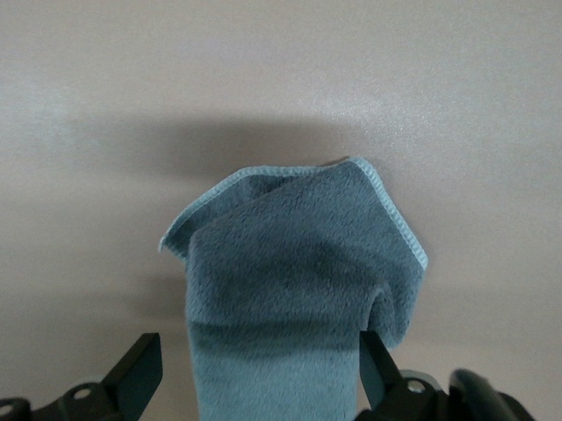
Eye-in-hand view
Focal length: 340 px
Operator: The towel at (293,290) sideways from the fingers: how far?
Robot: 0.016 m to the right, roughly.
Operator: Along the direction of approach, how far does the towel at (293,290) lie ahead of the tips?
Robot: Around 0.008 m to go.
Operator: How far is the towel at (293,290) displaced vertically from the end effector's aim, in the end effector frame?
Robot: About 0.020 m up.
